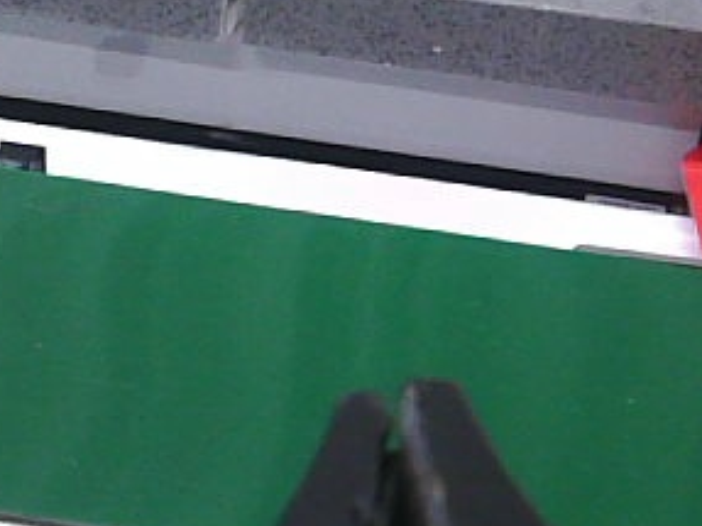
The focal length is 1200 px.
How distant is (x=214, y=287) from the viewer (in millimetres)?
351

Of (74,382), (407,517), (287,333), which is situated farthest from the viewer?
(287,333)

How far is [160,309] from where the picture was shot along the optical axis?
33.9cm

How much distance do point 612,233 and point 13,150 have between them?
272 mm

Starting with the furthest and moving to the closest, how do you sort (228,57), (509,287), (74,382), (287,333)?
(228,57), (509,287), (287,333), (74,382)

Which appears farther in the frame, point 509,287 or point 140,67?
point 140,67

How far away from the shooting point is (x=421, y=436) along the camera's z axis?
0.10 meters

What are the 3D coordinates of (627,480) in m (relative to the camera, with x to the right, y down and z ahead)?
(0.067, 0.052, 0.296)

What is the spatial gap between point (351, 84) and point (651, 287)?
23.1cm

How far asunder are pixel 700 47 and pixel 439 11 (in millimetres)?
115

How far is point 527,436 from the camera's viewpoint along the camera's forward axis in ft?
1.01

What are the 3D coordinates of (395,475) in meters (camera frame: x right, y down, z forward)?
(0.003, 0.016, 0.096)

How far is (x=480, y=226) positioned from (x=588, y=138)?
0.07 m

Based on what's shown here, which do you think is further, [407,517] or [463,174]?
[463,174]

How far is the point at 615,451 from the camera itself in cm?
30.5

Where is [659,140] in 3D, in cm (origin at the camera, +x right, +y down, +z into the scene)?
(14.4, -5.7, 55.5)

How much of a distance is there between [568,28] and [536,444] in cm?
26.5

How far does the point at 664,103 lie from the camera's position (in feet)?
1.74

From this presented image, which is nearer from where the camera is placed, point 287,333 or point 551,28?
point 287,333

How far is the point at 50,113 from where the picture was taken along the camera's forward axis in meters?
0.59

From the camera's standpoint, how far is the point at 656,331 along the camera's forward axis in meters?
0.35

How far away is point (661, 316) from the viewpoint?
0.36 m
